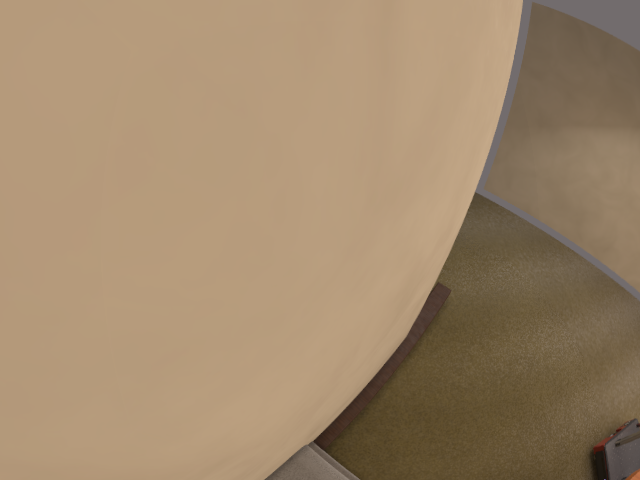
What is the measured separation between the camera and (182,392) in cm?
18.6

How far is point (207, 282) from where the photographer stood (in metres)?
0.155

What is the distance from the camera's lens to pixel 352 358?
647 mm

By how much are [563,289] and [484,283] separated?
1041mm

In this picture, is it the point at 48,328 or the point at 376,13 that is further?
the point at 376,13

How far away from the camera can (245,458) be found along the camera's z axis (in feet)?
1.528

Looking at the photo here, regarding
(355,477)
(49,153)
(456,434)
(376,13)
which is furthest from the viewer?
(456,434)

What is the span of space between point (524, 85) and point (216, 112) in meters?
3.377

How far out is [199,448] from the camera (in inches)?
10.49

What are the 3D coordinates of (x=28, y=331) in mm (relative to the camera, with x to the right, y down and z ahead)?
(-133, 42, 72)

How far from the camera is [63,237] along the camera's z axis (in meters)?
0.077

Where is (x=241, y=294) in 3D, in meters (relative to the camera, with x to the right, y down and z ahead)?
(-0.054, 0.038, 0.186)

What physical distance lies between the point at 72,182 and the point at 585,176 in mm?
3702

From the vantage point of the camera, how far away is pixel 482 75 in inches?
14.46

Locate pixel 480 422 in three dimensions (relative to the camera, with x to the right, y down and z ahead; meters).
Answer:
(1.141, 1.298, 1.457)

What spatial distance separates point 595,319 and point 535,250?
1.080 metres

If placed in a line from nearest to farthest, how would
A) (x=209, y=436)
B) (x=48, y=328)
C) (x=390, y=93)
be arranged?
(x=48, y=328)
(x=390, y=93)
(x=209, y=436)

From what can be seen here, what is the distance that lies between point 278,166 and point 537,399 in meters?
2.535

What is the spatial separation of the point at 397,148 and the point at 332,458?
1741 mm

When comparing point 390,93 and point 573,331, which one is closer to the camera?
point 390,93

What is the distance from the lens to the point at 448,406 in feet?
5.192

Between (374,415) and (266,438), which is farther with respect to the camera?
(374,415)

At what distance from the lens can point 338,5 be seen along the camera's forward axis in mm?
115
